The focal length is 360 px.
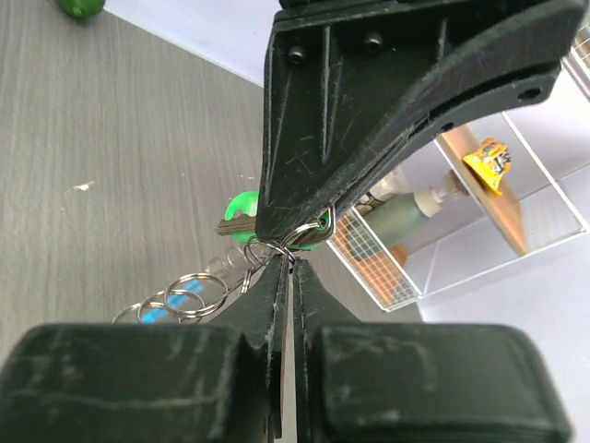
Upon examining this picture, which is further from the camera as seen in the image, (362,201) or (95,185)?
(362,201)

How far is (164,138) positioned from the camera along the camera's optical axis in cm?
48.0

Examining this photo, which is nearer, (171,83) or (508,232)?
(508,232)

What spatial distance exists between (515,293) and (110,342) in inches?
28.26

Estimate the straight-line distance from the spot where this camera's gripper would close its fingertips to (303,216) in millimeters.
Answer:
27

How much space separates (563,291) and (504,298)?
0.09 meters

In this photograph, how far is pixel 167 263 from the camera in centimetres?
39.4

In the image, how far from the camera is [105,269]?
0.35 meters

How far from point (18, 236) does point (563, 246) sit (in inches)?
28.76

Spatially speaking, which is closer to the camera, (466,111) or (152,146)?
(466,111)

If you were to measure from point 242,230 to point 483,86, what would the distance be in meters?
0.11

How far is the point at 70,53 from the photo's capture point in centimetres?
44.3

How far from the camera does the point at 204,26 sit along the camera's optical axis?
66.0 cm

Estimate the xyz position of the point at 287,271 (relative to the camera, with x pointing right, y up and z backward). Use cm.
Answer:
(-0.3, -1.7, -12.3)

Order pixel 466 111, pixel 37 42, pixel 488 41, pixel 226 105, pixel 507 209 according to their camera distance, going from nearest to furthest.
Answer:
pixel 488 41
pixel 466 111
pixel 37 42
pixel 507 209
pixel 226 105

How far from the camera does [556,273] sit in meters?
0.58

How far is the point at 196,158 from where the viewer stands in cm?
50.2

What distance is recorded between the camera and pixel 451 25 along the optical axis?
115 millimetres

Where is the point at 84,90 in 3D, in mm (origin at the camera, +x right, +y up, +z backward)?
(-255, 156, -429)

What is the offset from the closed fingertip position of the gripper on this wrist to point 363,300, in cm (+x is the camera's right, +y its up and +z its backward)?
(11.6, -11.5, -45.6)

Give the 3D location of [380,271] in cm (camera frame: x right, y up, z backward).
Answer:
(15.2, -9.2, -65.3)

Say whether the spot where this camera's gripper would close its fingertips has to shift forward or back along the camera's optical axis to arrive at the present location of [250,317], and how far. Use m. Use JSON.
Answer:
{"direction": "back", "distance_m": 0.066}

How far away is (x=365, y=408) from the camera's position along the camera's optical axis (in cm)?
3.0

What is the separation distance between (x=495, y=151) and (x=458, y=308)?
32.2 centimetres

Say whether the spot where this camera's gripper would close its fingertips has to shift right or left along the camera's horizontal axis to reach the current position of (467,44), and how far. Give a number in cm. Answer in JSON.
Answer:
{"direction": "right", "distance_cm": 5.4}

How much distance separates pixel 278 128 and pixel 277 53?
2.8cm

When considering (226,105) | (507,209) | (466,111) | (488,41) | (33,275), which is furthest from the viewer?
(226,105)
